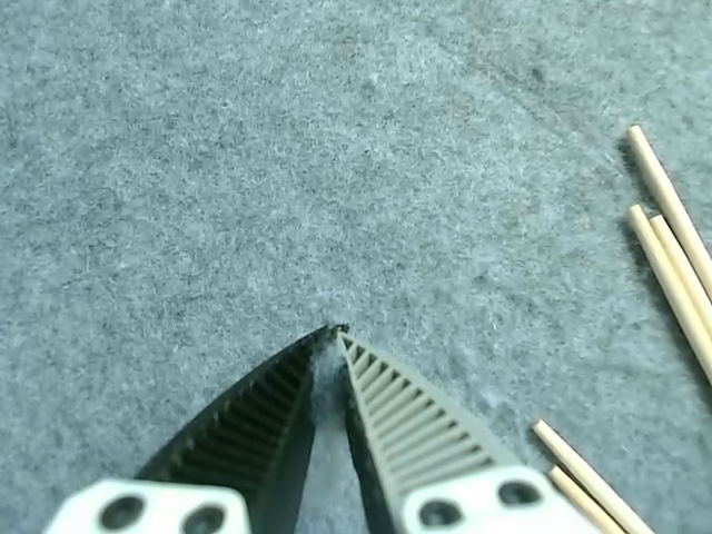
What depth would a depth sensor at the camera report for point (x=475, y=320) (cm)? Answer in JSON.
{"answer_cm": 16.9}

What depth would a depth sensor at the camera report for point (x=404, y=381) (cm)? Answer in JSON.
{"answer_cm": 11.2}

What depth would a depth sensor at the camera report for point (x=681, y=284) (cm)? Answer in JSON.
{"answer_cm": 16.3}

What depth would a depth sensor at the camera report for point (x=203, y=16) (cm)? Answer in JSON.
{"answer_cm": 20.1}

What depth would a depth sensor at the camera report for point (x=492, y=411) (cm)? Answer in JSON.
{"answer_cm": 16.2}

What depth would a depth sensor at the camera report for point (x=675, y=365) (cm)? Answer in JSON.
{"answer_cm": 16.2}

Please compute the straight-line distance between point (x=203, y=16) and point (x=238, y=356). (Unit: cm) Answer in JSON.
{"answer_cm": 13.5}

